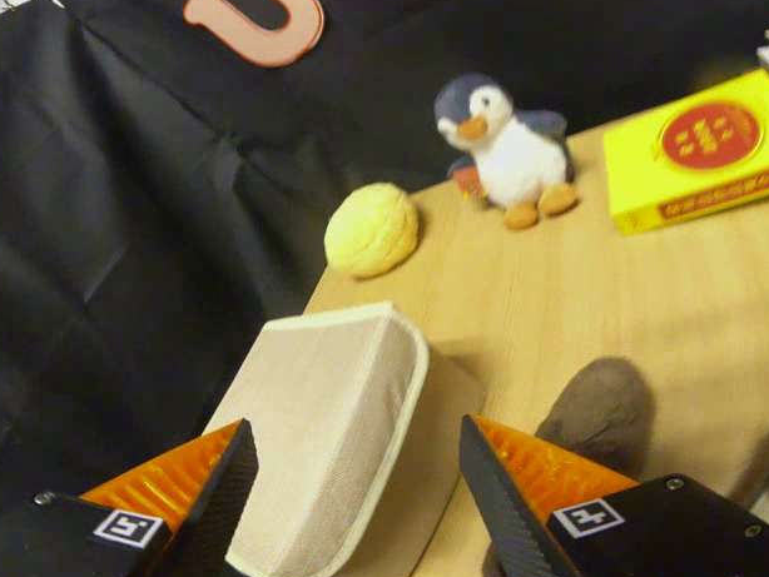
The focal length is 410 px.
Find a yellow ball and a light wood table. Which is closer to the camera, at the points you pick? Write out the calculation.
Yellow ball: pixel (372, 229), depth ≈ 62.1 cm
Light wood table: pixel (669, 316), depth ≈ 30.0 cm
Depths: 30.0 < 62.1
Closer: light wood table
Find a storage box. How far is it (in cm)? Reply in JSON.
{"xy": [325, 442], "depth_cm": 25.4}
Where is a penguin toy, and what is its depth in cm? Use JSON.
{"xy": [509, 148], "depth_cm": 48.7}
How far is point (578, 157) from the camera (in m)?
0.538
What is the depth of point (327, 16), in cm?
66.6
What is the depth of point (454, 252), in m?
0.600
